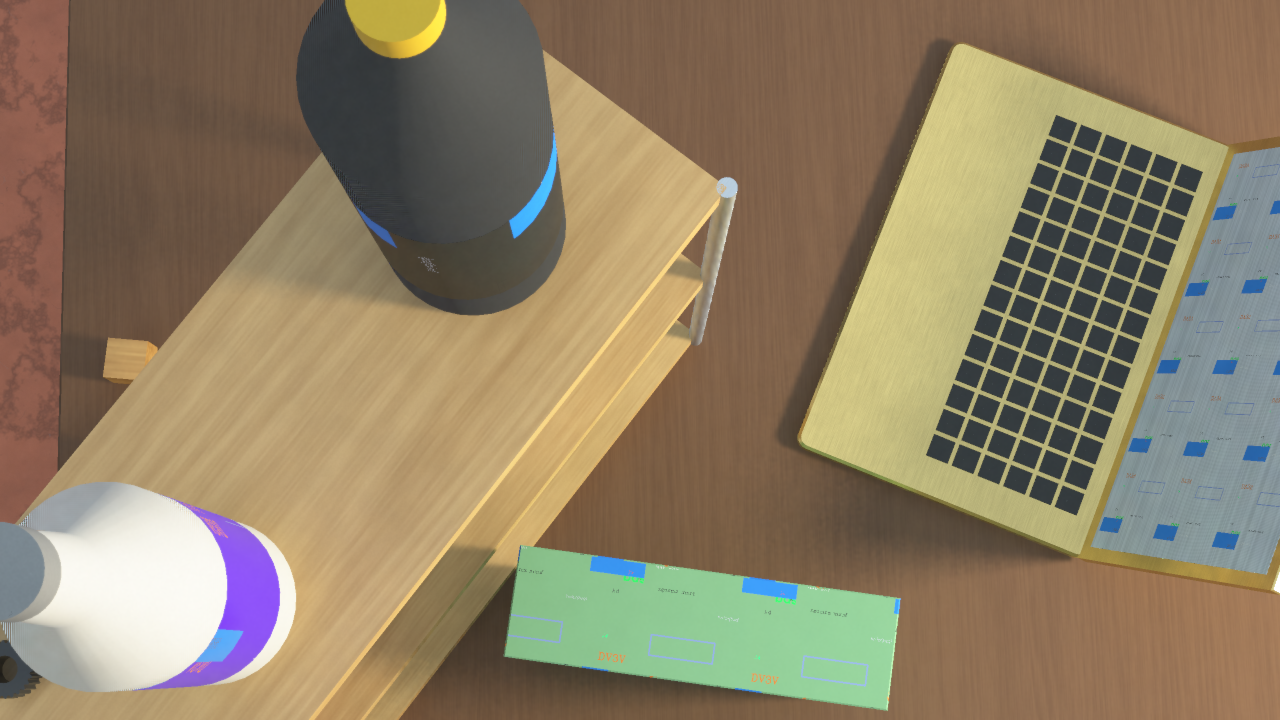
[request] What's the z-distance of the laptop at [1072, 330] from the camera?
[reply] 1.30 m
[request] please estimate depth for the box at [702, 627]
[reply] 1.00 m
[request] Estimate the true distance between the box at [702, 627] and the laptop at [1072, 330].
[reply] 0.44 m
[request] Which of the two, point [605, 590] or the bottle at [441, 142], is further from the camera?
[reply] Point [605, 590]
